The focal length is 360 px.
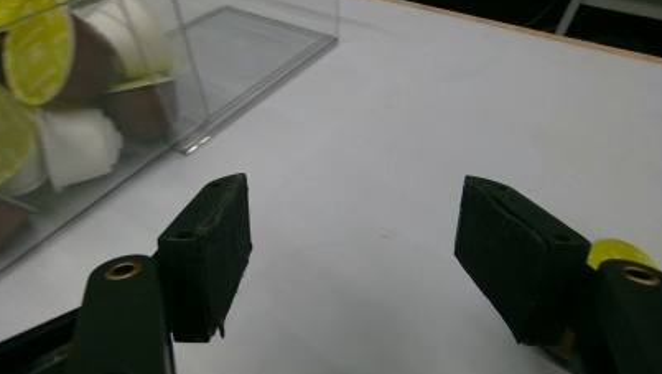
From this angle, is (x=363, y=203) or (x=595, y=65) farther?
(x=595, y=65)

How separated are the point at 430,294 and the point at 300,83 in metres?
0.20

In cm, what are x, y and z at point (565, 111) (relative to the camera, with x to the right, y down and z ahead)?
(17.4, -5.6, 26.7)

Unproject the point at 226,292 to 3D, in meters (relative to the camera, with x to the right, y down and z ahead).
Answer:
(-0.024, 0.024, 0.080)

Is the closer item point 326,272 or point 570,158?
point 326,272

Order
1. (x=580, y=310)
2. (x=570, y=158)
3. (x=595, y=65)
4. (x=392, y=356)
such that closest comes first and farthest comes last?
(x=580, y=310) → (x=392, y=356) → (x=570, y=158) → (x=595, y=65)

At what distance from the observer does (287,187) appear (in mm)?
220

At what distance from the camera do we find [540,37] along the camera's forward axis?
34.4 centimetres

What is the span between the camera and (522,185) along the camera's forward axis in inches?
8.64

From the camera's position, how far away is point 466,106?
0.27 meters

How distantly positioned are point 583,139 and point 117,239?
0.989 ft

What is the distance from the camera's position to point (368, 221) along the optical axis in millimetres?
202

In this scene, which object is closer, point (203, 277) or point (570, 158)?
point (203, 277)

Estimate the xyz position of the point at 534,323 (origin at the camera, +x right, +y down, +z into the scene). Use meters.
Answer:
(0.041, 0.027, 0.072)

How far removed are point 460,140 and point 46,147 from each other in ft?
0.78

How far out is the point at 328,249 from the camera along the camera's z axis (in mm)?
191

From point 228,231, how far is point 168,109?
166 mm

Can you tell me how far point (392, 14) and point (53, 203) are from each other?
1.147 ft

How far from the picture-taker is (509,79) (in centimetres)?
29.6

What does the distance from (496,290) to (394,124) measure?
0.19m

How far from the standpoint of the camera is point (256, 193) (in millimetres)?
216

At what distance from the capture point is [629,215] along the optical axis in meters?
0.20

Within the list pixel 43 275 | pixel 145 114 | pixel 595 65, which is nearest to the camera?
pixel 43 275
